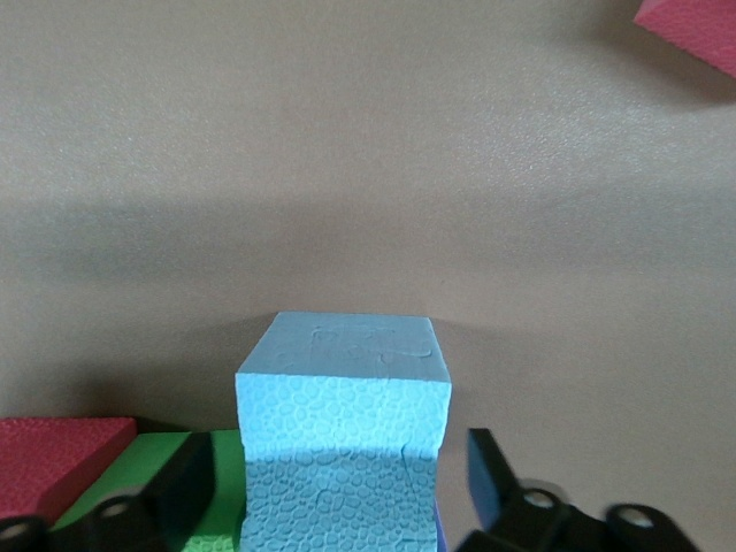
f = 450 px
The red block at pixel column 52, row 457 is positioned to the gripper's left.
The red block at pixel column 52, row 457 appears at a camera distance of six inches.
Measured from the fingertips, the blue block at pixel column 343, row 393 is two inches away.
